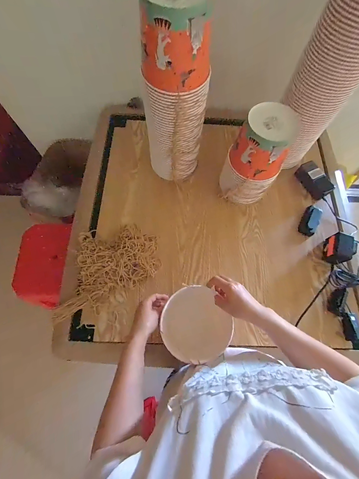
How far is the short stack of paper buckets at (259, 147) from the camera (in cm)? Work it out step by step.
Opposite edges: (283, 104), (234, 202)
Actual span ≈ 32.2 cm
Span in the image = √((283 − 234)² + (202 − 104)²) = 110 px
Focal length ≈ 220 px
Depth = focal length × actual span ÷ span in the image = 220 × 32.2 ÷ 110 = 64.4 cm
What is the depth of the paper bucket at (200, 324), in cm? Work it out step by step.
Opposite edges: (197, 284), (197, 364)
Actual span ≈ 20.2 cm
Span in the image = 364 − 284 = 80 px
Depth = focal length × actual span ÷ span in the image = 220 × 20.2 ÷ 80 = 55.5 cm
